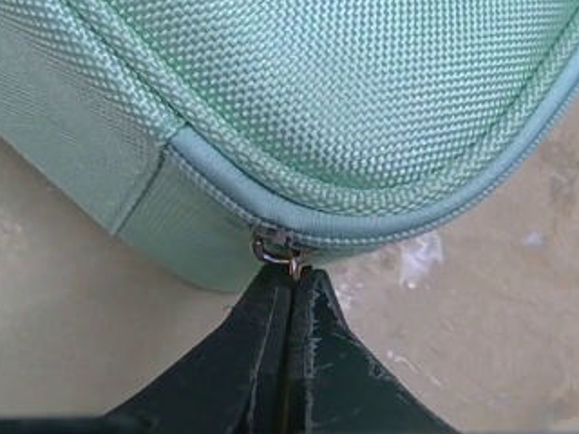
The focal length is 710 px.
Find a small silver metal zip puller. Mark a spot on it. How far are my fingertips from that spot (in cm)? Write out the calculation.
Where the fingertips would meet: pixel (294, 281), depth ~ 14.8 cm
Small silver metal zip puller: pixel (272, 245), depth ~ 13.8 cm
Forward = object depth - fingertip depth = 13.8 - 14.8 = -1.0 cm
Right of the fingertips ~ -0.4 cm
Down from the fingertips ~ -0.9 cm
Straight-line distance = sqrt(forward**2 + right**2 + down**2) = sqrt((-1.0)**2 + (-0.4)**2 + (-0.9)**2) = 1.4 cm
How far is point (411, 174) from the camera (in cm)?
13.7
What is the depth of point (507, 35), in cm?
15.8
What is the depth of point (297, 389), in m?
0.08
